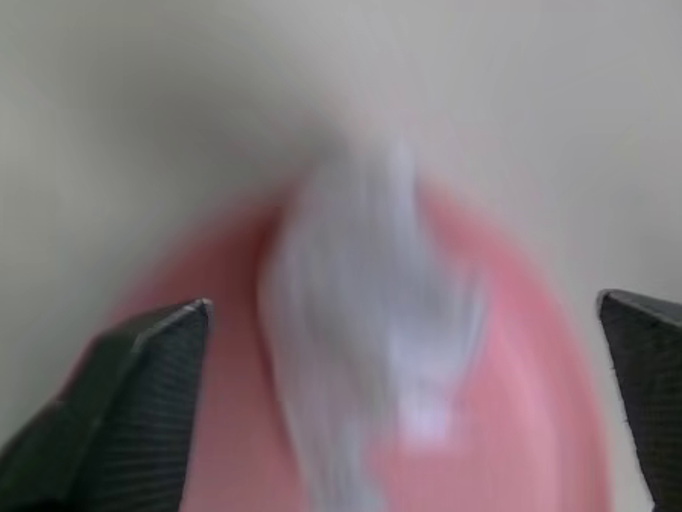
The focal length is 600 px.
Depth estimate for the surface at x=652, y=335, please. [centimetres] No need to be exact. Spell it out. eight centimetres
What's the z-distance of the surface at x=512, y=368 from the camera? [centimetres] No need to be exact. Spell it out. twenty-one centimetres
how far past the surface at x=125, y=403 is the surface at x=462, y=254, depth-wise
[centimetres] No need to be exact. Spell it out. thirteen centimetres
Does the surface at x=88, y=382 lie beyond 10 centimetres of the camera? no
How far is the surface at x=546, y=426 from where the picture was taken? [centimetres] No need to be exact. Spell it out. twenty-two centimetres
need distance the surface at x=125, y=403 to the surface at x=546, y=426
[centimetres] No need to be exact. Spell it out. nineteen centimetres
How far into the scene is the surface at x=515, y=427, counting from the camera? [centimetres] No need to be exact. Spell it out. twenty-one centimetres
